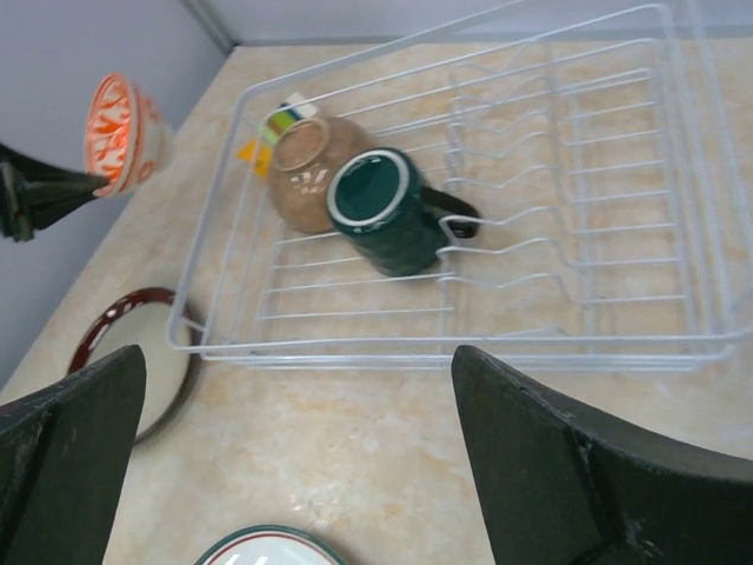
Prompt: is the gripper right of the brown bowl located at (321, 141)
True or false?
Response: False.

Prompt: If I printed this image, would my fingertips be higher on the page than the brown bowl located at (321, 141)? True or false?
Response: False.

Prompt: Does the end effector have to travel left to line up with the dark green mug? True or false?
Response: False.

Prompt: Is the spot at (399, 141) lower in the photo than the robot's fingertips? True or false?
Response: False.

